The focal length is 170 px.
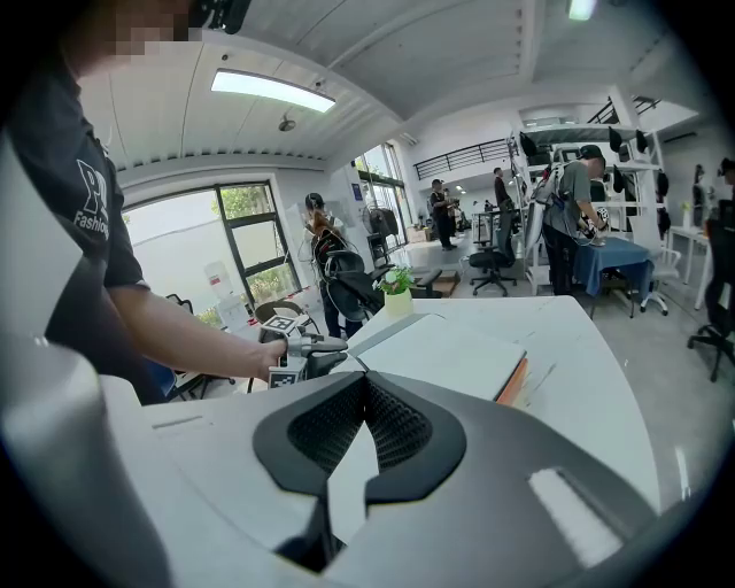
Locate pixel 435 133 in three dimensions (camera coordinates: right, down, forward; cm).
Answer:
(262.6, -606.0, 518.5)

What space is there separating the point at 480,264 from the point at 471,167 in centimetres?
595.6

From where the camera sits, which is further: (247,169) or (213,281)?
(247,169)

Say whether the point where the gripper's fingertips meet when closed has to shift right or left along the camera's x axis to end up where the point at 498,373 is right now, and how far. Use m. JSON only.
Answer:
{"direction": "right", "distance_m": 0.191}

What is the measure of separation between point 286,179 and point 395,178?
4.015 metres

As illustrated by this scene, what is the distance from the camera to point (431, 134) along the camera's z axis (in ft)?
17.388

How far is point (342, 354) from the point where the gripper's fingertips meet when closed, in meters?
0.305

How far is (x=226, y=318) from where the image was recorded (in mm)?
1796

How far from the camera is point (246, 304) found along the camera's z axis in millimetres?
2399

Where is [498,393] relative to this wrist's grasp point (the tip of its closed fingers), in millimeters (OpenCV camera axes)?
(176, 82, 67)

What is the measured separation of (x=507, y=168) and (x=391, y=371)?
8.030m

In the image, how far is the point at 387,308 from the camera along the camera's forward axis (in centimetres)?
65.8

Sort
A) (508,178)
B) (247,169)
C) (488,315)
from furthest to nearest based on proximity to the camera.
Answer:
(508,178), (247,169), (488,315)

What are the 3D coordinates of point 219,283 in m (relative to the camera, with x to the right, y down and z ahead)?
(-1.858, -0.073, 1.785)

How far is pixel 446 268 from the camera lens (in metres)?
2.930

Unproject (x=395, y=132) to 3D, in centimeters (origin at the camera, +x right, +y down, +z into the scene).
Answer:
(44.2, -255.2, 225.2)

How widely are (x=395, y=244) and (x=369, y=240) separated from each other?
1.883 meters

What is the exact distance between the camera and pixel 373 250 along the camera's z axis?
3.969 meters

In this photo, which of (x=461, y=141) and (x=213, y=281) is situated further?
(x=461, y=141)

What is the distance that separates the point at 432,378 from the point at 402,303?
0.402 metres

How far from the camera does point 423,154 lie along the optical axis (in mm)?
5841

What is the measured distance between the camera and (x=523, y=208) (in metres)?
1.690

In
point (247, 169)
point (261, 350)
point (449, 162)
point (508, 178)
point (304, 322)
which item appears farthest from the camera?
point (449, 162)

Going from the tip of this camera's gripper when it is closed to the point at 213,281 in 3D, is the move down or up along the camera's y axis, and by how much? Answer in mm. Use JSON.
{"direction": "up", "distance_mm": 139}

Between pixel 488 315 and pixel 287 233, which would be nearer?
pixel 488 315

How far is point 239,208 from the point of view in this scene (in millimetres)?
2324

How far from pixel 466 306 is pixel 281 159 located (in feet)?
11.579
